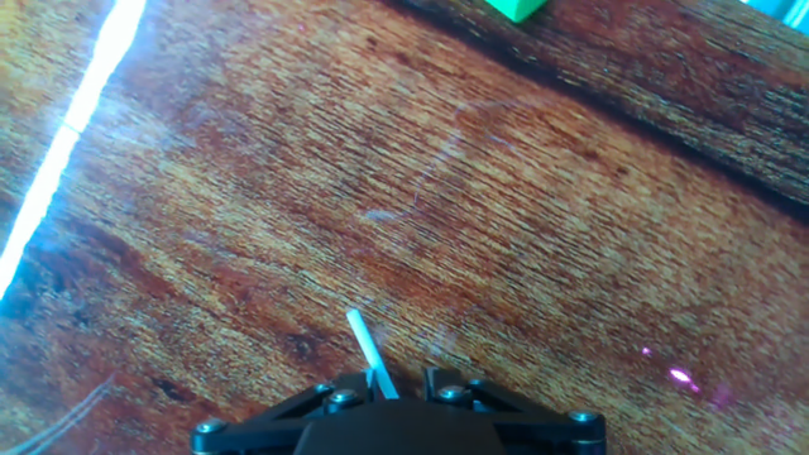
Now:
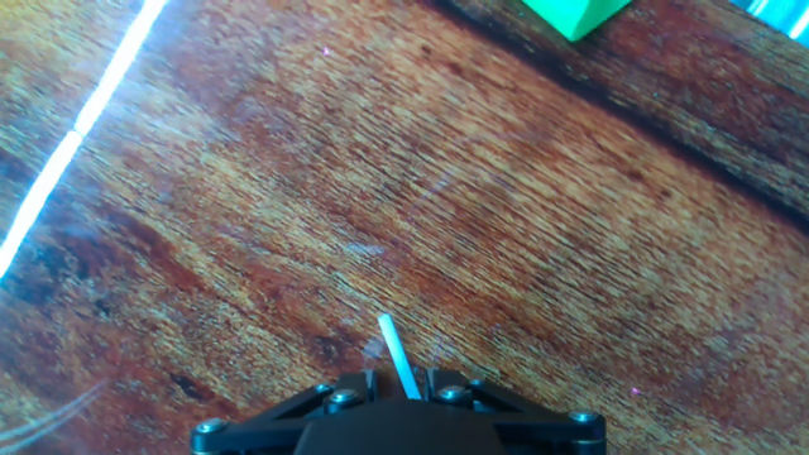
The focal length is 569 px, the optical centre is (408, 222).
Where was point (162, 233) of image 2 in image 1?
[129, 242]
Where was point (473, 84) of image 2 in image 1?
[421, 72]
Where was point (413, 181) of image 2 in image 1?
[370, 175]
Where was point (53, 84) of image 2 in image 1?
[9, 101]
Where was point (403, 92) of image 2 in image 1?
[353, 86]
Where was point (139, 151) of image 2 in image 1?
[100, 163]
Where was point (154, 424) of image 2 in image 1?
[141, 426]
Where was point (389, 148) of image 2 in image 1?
[344, 144]
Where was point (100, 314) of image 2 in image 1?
[79, 324]
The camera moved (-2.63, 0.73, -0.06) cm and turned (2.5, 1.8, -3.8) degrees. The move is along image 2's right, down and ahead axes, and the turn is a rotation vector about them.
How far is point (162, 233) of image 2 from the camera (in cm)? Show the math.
In image 1: (129, 242)
Lens distortion: small
Without the rotation = (129, 242) rotated by (-2.5, -1.8, 3.8) degrees = (104, 248)
Parallax in x = 104 − 162 = -58 px
Pixels from centre = 104 − 408 = -304 px
Depth = (focal length × move right − pixels from centre × move ahead) / parallax = (569 × (-2.63) − (-304) × (-0.06)) / (-58) = (-1496.47 − 18.24) / (-58) = -1514.71 / (-58) = 26.1 cm
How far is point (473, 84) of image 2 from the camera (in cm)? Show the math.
In image 1: (421, 72)
Lens distortion: small
Without the rotation = (421, 72) rotated by (-2.5, -1.8, 3.8) degrees = (412, 99)
Parallax in x = 412 − 473 = -61 px
Pixels from centre = 412 − 408 = 4 px
Depth = (focal length × move right − pixels from centre × move ahead) / parallax = (569 × (-2.63) − 4 × (-0.06)) / (-61) = (-1496.47 − (-0.24)) / (-61) = -1496.23 / (-61) = 24.5 cm
